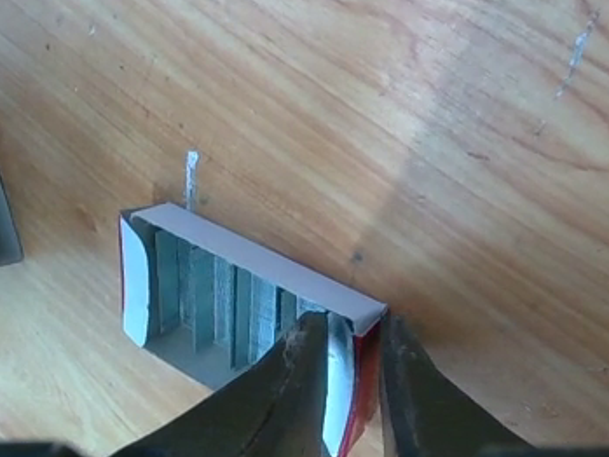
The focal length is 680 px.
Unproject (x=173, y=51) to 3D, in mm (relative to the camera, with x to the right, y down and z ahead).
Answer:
(-30, -41, 163)

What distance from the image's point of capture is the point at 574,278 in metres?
0.120

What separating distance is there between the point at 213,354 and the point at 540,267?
94 mm

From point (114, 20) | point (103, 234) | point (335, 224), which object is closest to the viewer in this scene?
point (335, 224)

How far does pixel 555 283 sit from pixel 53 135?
14.9 cm

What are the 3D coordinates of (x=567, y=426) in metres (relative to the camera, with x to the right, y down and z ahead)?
(0.053, 0.040, 0.131)

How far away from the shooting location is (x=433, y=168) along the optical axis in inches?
5.14

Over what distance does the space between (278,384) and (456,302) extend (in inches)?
1.99

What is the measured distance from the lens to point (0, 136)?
22.2cm

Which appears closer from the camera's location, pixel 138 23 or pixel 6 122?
pixel 138 23

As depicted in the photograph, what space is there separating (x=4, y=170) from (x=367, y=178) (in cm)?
13.8

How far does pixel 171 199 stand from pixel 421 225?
7.4 cm

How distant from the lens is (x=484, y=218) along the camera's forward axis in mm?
127

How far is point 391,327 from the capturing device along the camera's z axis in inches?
5.24

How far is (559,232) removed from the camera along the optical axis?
0.390ft

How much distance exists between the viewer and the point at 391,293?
0.483ft

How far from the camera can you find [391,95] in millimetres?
131

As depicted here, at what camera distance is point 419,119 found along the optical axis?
0.423 ft

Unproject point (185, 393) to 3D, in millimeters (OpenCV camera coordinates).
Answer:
(-35, 50, 209)

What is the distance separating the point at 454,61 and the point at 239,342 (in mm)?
91

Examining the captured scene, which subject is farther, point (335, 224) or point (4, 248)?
point (4, 248)

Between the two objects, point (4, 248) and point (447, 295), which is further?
point (4, 248)

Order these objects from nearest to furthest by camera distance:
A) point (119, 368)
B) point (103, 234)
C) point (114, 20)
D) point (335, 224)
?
point (335, 224) → point (114, 20) → point (103, 234) → point (119, 368)
